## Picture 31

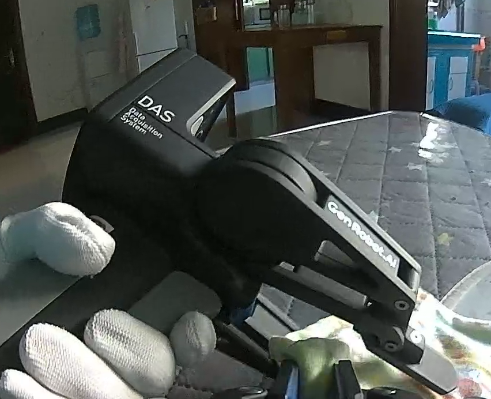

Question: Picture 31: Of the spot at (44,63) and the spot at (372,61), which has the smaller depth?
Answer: the spot at (372,61)

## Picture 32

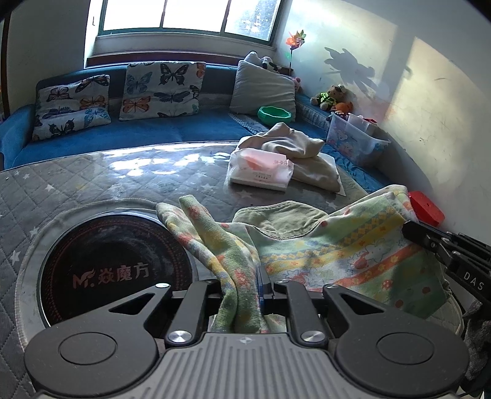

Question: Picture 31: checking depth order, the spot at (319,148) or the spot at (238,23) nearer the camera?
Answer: the spot at (319,148)

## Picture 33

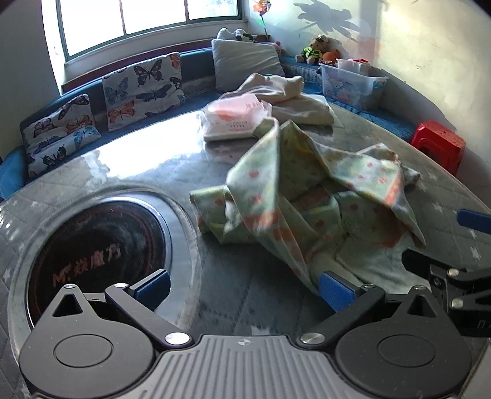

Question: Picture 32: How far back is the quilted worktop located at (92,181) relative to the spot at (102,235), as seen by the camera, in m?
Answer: 0.08 meters

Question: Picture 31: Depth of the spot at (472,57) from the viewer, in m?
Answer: 3.28 meters

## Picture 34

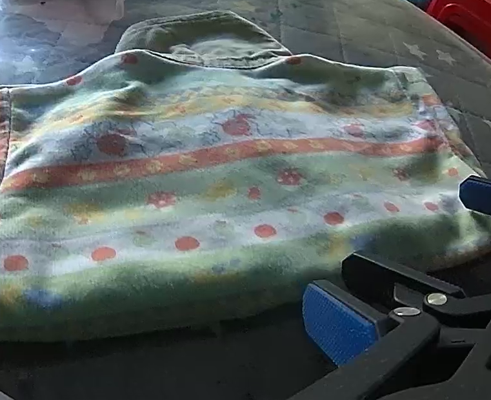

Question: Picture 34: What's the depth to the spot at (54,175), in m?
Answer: 0.20 meters

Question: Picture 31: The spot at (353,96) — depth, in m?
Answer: 3.05 meters

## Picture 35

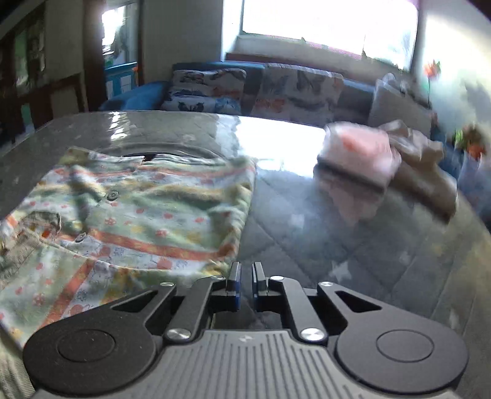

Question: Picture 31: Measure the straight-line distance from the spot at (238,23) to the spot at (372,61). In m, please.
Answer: 2.35 meters

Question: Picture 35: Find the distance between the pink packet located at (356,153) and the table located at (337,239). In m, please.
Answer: 0.16 meters

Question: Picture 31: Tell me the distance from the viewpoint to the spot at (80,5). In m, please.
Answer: 4.27 meters

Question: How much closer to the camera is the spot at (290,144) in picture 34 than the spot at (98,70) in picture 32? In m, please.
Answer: 0.92 meters

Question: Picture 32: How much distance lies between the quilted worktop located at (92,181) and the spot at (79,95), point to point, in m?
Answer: 1.40 meters

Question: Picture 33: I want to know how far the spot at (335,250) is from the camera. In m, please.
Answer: 0.21 meters

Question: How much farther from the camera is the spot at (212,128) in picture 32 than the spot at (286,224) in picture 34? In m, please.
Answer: 1.24 meters

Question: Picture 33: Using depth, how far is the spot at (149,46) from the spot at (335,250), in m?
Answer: 2.59 meters

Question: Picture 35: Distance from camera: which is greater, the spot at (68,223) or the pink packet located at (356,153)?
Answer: the pink packet located at (356,153)

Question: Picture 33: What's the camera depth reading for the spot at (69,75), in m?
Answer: 1.57 meters

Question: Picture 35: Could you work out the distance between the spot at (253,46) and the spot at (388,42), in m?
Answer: 1.61 meters

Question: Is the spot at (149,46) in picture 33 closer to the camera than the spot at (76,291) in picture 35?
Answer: nope

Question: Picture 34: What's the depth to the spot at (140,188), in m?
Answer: 0.22 meters

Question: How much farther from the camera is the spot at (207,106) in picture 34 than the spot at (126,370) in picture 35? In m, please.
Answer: 0.22 meters

